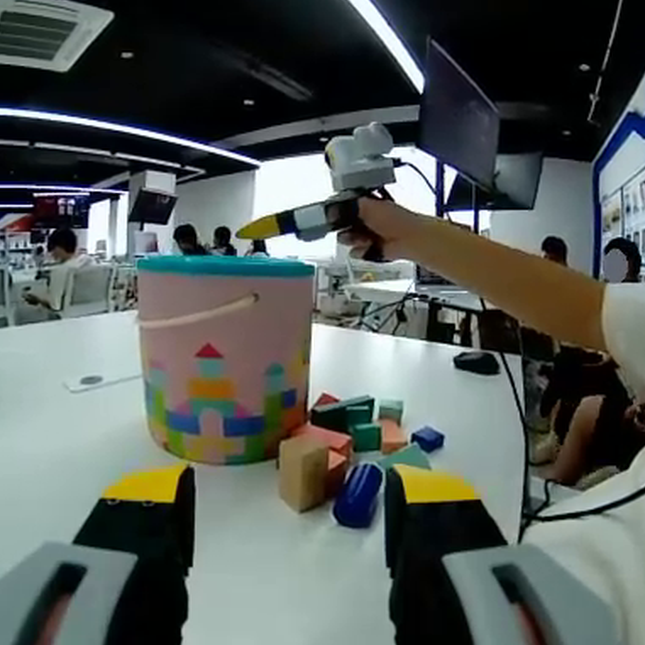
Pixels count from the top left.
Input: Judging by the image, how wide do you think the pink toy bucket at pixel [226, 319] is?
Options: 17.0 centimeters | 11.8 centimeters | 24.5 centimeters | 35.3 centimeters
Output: 17.0 centimeters
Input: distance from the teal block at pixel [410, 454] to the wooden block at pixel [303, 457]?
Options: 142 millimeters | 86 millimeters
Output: 142 millimeters
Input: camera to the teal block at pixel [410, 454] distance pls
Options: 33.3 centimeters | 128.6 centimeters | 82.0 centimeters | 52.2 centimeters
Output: 33.3 centimeters
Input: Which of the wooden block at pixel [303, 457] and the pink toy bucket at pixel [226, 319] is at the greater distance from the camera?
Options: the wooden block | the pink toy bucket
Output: the pink toy bucket
